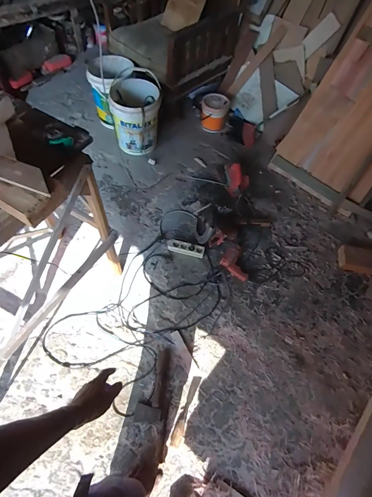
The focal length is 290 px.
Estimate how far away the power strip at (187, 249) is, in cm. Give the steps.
Edge pixels: (166, 243), (204, 252)
Physical size ≈ 21.5 cm
Size in pixels = √((204 − 166)² + (252 − 243)²) = 39 px
Distance from the camera = focal length × physical size ÷ size in pixels = 290 × 21.5 ÷ 39 = 159.9 cm
